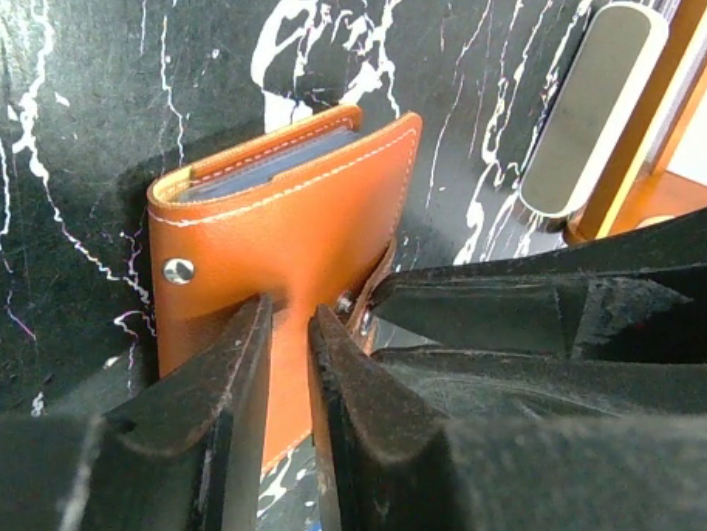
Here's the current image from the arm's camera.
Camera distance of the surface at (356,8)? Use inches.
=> 5.7 in, roughly.
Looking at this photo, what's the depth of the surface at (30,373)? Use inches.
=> Looks like 4.6 in.
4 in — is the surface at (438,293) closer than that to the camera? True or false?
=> False
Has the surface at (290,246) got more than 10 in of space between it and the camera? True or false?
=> False
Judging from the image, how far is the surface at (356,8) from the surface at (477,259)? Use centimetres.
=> roughly 21.1 cm
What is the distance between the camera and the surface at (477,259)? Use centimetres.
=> 33.6 cm.
